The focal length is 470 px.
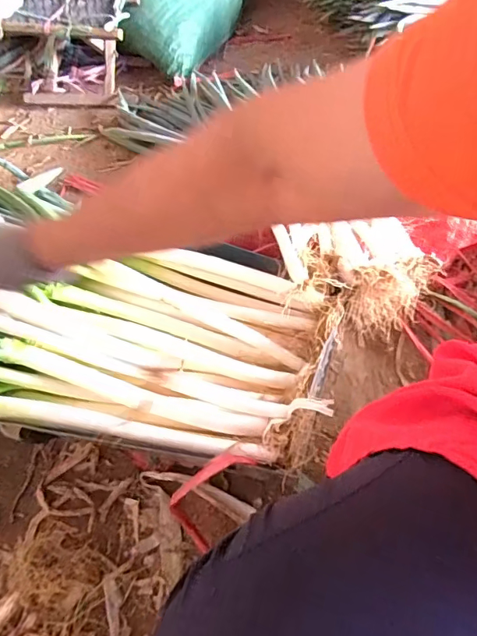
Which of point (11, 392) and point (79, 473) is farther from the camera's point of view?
point (79, 473)

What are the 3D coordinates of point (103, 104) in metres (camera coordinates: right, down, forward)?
(-0.379, -0.604, 1.271)

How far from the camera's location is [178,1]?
4.147 feet

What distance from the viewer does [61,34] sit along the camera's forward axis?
1136mm

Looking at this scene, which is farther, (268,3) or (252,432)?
(268,3)

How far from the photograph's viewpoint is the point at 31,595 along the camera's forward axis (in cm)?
56.5

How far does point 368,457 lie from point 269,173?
0.590 feet

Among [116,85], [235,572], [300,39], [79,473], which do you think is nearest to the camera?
[235,572]

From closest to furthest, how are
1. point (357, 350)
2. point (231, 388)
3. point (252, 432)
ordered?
point (252, 432) < point (231, 388) < point (357, 350)

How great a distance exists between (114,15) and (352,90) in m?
1.184

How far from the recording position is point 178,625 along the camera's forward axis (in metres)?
0.221

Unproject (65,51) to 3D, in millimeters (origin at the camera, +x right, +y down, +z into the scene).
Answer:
(-498, -773, 1298)

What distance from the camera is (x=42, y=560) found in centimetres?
59.1

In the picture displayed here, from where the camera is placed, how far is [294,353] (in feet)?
2.149

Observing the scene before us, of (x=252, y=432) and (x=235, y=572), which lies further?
(x=252, y=432)

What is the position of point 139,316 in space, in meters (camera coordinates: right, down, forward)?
(-0.142, -0.006, 0.681)

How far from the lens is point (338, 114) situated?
24.0cm

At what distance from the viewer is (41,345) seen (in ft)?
2.029

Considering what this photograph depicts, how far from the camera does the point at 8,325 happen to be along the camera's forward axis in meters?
0.621

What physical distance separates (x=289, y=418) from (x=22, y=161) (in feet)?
3.224

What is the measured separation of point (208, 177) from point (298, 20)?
62.52 inches

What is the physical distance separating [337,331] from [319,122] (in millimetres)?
401

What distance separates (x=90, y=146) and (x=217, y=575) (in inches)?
44.32
